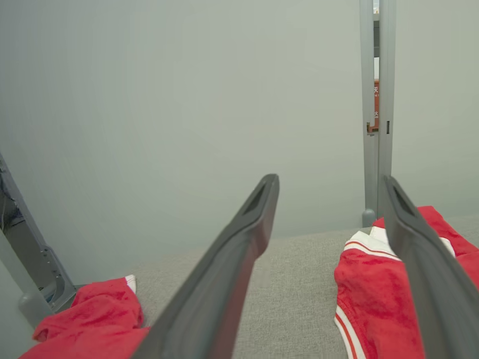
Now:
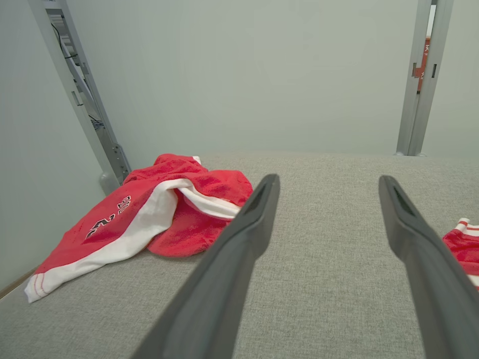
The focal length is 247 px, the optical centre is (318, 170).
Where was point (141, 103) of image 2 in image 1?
[72, 196]
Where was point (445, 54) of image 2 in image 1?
[396, 111]
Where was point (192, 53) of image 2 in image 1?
[128, 138]
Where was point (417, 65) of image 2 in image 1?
[370, 124]
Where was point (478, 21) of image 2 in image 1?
[420, 78]
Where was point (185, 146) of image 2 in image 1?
[129, 237]
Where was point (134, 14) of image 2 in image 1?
[57, 104]
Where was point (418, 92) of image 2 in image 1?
[376, 150]
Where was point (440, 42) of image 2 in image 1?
[388, 101]
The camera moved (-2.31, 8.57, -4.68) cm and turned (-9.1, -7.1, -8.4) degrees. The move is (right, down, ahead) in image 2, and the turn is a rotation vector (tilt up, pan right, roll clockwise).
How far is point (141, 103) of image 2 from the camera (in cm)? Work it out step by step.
Same point in image 1: (72, 196)
Lens distortion: too large to triangulate
Depth ~ 77.0 cm
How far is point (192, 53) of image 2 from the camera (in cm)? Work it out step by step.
Same point in image 1: (128, 138)
Lens distortion: too large to triangulate
Depth ~ 68.3 cm
